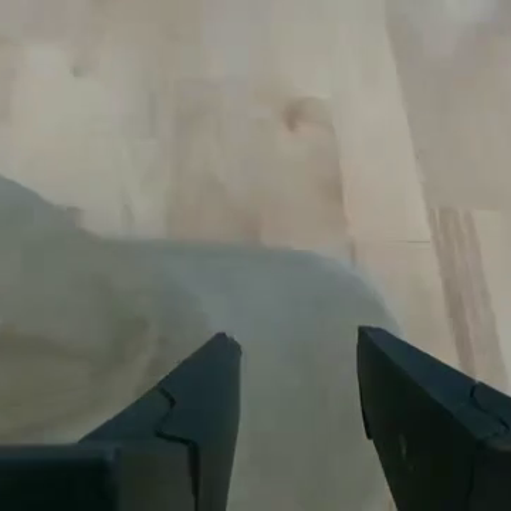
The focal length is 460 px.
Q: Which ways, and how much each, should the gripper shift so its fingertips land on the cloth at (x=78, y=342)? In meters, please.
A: Left by 0.091 metres; down by 0.053 metres; forward by 0.090 metres
